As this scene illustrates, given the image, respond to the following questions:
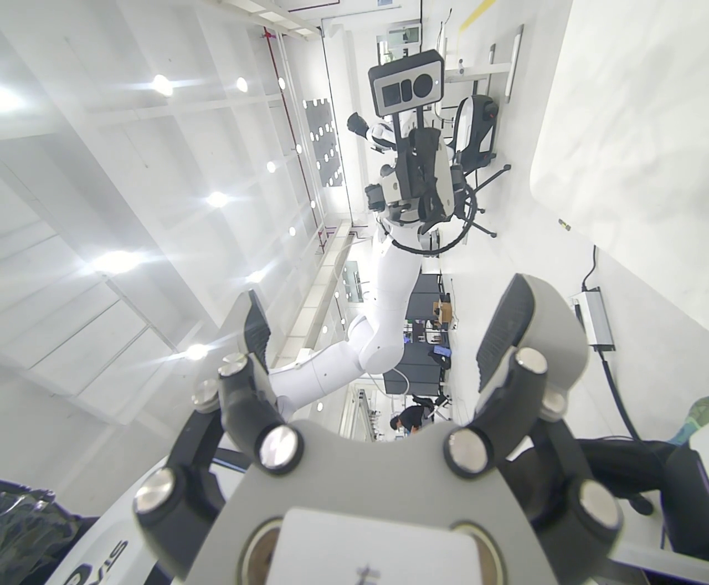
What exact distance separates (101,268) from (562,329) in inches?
183.44

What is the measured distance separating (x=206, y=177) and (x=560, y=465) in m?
5.338

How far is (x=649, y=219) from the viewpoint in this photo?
224 millimetres

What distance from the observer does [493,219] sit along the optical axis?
2.547 meters

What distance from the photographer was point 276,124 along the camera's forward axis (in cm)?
572.8

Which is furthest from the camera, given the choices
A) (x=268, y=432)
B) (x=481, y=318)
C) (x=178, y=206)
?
(x=178, y=206)

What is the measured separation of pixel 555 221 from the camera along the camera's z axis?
1.516 m

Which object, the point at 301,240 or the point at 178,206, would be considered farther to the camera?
the point at 301,240

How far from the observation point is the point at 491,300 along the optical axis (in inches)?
102.09

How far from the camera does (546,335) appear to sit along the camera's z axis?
0.074m

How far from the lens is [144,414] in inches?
136.30

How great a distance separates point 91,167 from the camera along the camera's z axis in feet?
9.800

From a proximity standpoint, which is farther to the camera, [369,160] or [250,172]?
[369,160]

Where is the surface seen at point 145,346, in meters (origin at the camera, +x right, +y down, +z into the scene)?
(-3.278, 1.038, 3.522)

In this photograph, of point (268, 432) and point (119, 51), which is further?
point (119, 51)

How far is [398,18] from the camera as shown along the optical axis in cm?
503.9

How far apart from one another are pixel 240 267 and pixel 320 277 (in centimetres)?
230.9

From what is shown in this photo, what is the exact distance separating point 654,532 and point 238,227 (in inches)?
222.90

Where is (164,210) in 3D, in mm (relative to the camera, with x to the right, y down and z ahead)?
(-3107, -924, 3624)

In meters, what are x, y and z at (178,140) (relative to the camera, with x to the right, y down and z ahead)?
(-3.032, -2.036, 3.787)

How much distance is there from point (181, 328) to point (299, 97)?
5865mm

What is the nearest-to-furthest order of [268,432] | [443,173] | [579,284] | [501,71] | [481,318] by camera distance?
1. [268,432]
2. [443,173]
3. [579,284]
4. [501,71]
5. [481,318]

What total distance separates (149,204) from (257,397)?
4.720m
